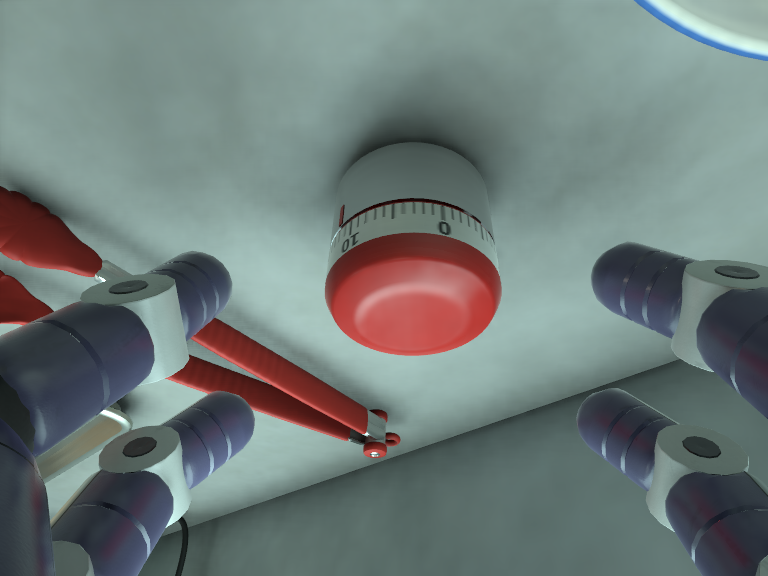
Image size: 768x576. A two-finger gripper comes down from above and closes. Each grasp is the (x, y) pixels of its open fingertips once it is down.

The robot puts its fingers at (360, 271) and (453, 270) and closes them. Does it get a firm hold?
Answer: No

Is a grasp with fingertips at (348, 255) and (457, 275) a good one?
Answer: No

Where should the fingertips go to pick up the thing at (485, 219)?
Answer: [[300, 250], [526, 246]]

